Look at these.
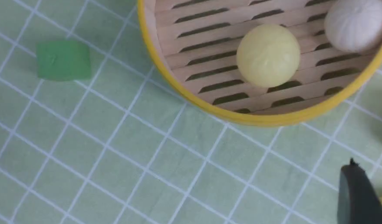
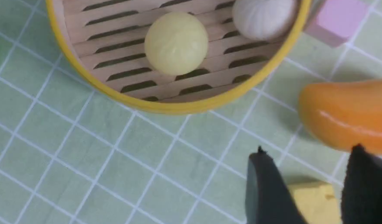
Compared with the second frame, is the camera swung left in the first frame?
Yes
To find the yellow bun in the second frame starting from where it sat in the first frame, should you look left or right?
Left
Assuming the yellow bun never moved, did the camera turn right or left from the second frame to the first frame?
Left
